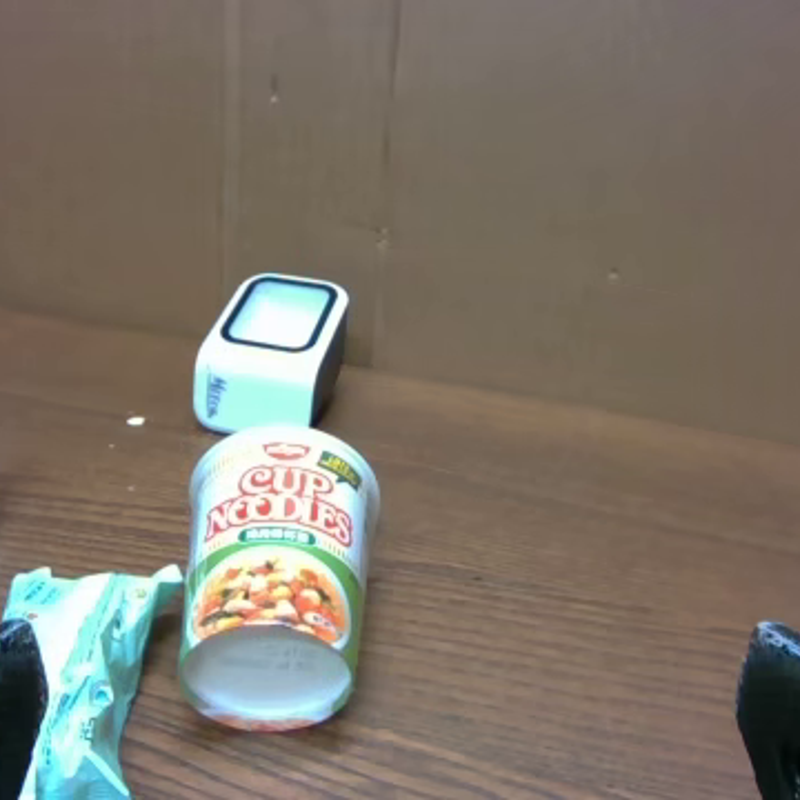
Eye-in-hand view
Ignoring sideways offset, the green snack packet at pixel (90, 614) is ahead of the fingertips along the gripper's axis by 16.4 cm.
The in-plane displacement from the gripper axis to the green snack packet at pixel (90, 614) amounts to 12.6 cm to the left and 13.7 cm down.
